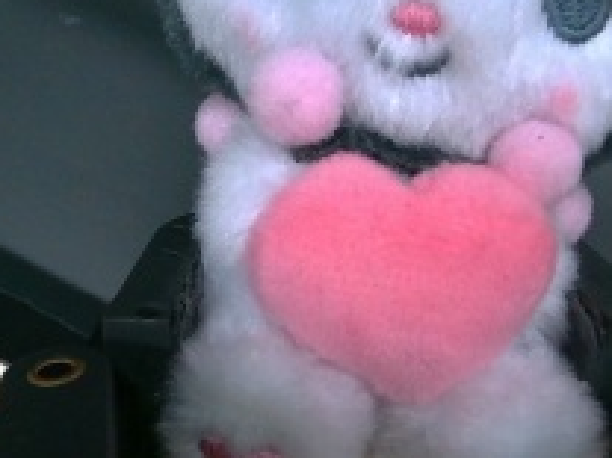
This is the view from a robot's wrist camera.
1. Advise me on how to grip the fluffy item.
Squeeze gently around its soft body.
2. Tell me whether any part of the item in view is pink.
Yes, there are pink parts in view.
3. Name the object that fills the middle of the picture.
A plush toy with a heart.
4. Estimate how far from the lens the white plush toy at (406, 252) is. (in mm)
68 millimetres
5. please estimate depth for the spot at pixel (303, 4)
(in mm)
69 millimetres
6. Which one's further back, the spot at pixel (288, 155) or the spot at pixel (75, 237)?
the spot at pixel (75, 237)
